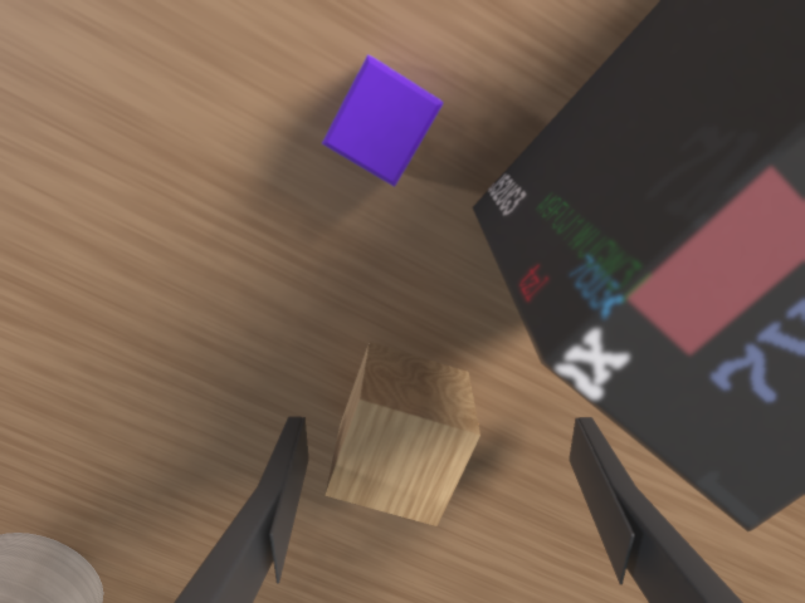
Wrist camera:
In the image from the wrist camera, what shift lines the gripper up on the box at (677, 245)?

2.0 cm to the right, then 8.0 cm up

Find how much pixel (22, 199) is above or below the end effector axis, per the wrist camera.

6.4 cm up

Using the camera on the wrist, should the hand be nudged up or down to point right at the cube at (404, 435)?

up

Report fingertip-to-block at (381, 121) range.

8.7 cm

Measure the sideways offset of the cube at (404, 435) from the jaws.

1.0 cm to the left

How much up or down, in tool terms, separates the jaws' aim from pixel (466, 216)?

5.9 cm up

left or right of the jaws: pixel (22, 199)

left

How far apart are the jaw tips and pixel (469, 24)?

10.7 cm

